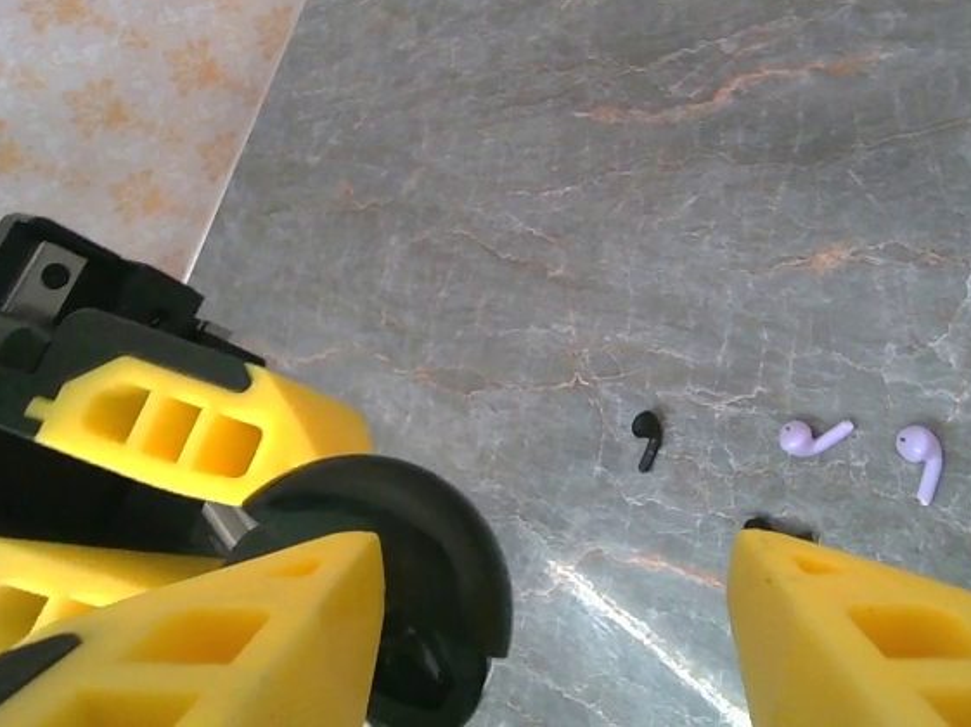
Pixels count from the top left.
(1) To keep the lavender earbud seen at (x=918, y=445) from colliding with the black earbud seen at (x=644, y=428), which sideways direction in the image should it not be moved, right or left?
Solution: left
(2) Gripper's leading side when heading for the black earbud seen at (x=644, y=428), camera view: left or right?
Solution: right
